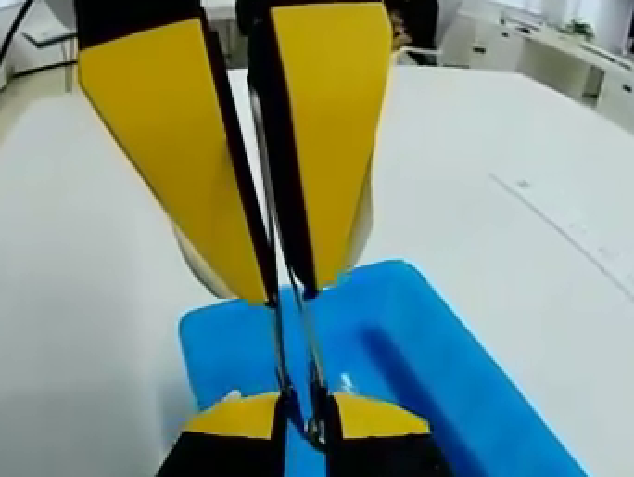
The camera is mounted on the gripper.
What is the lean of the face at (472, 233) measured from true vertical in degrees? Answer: 90°
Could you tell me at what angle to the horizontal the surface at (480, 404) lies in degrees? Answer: 84°
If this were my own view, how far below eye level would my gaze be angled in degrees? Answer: 39°
